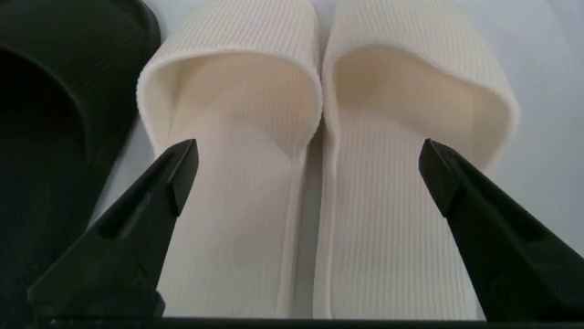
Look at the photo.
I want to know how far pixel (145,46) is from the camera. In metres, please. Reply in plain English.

Looking through the camera, pixel (145,46) is about 0.196 m away.

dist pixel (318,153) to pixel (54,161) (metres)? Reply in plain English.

A string stretched from pixel (318,153) to pixel (54,161) would measure 0.161 m.

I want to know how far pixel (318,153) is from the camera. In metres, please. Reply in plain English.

Measured from the camera, pixel (318,153) is 0.192 m away.

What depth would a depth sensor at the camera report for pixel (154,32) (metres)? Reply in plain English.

Measured from the camera, pixel (154,32) is 0.207 m away.

